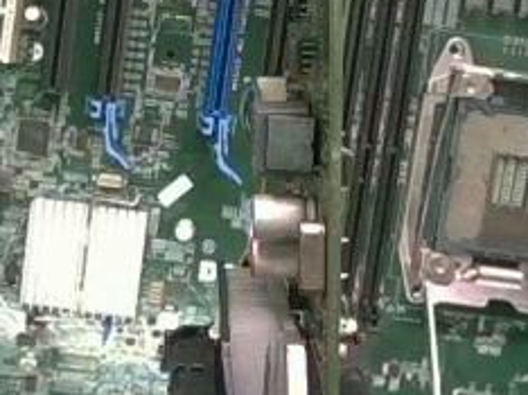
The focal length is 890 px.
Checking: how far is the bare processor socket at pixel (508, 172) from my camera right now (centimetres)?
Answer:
About 33.9 centimetres.
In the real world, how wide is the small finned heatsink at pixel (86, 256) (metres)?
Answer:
I'd put it at 0.045 metres.
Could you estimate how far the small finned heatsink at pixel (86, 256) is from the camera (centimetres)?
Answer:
It's roughly 33.4 centimetres from the lens.
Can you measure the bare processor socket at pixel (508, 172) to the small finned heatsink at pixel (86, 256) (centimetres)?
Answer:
It comes to 16.3 centimetres.
